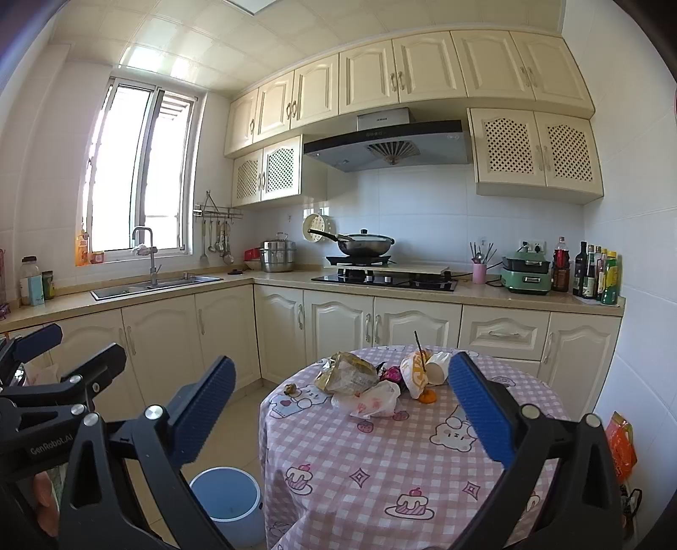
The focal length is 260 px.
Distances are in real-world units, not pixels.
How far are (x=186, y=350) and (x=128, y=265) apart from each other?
0.759 m

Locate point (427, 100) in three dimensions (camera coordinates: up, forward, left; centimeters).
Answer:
(96.3, 107.0, -45.2)

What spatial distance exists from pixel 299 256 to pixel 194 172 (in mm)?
1128

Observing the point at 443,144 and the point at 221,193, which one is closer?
the point at 443,144

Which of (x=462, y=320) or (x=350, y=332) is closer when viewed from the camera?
(x=462, y=320)

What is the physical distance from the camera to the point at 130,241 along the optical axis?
4.502ft

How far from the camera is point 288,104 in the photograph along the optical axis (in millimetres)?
1496

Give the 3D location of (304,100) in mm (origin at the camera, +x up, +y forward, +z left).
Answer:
(1222, 1429, 246)

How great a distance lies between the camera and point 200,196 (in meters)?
1.757

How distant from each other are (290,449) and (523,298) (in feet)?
3.460

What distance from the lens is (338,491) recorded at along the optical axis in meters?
0.242

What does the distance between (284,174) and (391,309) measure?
1224 millimetres

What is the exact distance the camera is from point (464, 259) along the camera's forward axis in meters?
1.500

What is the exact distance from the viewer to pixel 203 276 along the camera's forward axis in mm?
1797

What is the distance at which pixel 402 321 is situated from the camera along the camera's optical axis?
1163 millimetres

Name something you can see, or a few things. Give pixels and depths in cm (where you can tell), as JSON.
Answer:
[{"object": "orange-and-white wrapper", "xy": [412, 374], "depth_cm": 42.6}, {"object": "pink checked cloth", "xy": [381, 465], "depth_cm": 28.4}, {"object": "orange bag", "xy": [620, 444]}, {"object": "white plastic bag", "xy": [372, 401], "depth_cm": 39.3}, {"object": "small crumb-like scrap", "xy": [290, 389], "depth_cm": 47.4}, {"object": "gold foil bag", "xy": [345, 374], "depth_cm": 42.1}]

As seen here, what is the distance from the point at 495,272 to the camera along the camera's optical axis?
55.18 inches
